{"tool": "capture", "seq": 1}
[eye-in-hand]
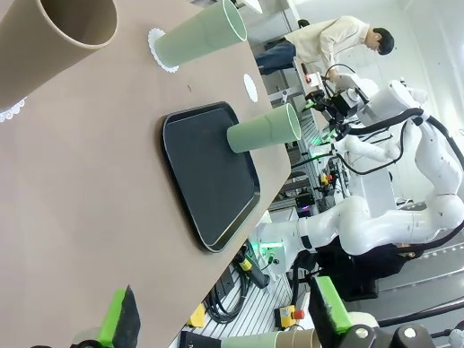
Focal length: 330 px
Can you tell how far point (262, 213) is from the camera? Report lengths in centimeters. 84
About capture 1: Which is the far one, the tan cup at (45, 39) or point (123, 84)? point (123, 84)
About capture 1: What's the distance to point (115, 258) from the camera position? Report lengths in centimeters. 38
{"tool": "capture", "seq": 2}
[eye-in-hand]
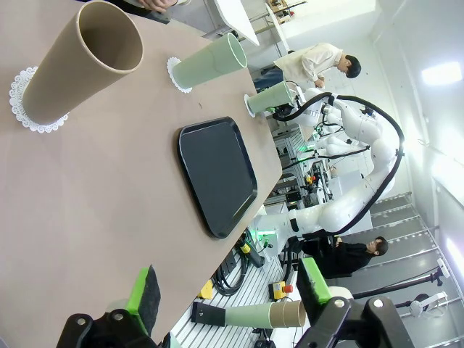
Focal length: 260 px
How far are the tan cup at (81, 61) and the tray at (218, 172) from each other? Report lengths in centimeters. 49
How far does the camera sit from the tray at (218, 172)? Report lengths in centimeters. 66
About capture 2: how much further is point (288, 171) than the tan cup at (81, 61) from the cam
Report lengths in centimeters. 229
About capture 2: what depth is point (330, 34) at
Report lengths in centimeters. 368
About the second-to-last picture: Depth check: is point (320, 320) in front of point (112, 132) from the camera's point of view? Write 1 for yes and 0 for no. 1
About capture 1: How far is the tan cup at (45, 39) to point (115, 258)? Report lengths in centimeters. 28
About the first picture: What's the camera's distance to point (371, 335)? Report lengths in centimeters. 9
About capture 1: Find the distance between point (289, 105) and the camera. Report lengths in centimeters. 72
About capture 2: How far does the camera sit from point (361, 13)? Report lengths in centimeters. 316
